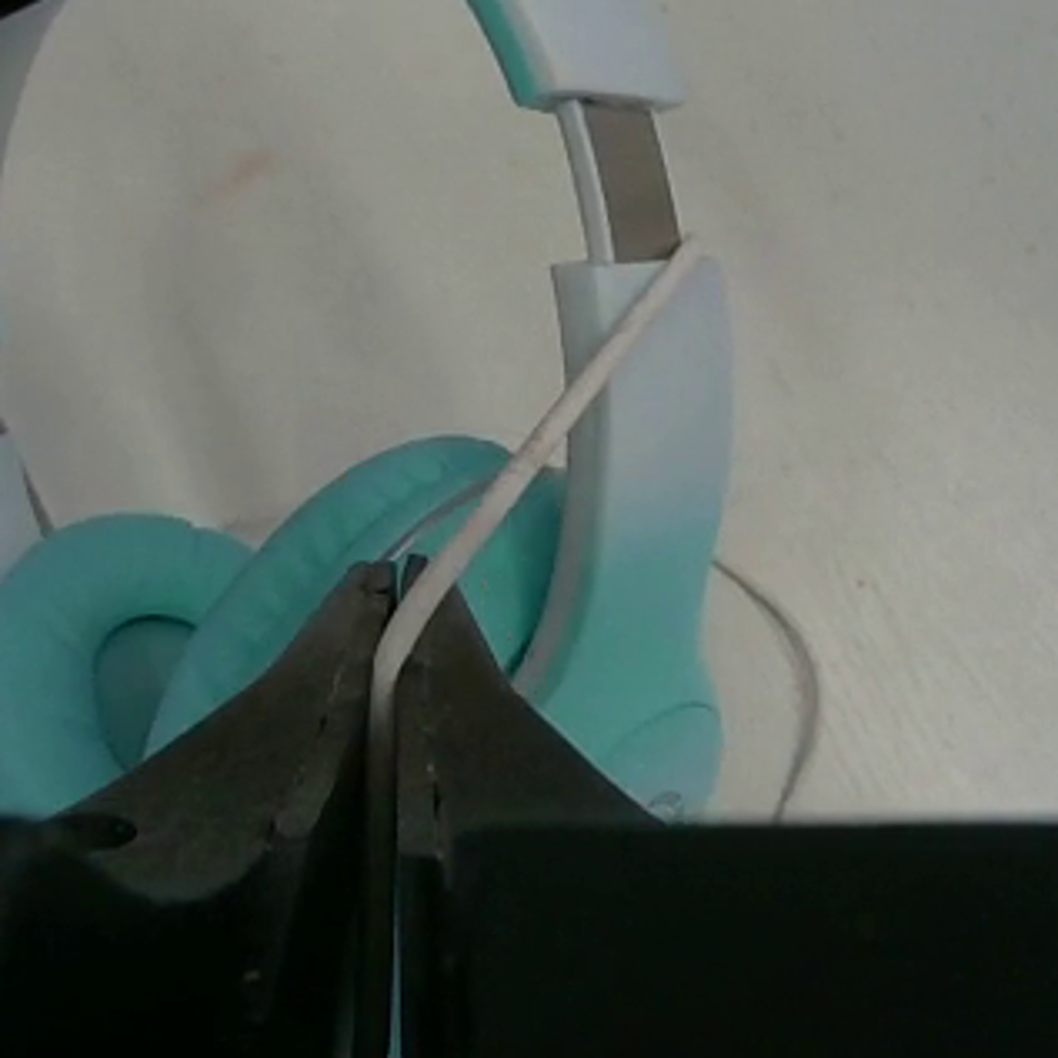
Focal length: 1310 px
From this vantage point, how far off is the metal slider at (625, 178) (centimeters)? ~15.3 cm
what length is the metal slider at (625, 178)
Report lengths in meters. ~0.019 m
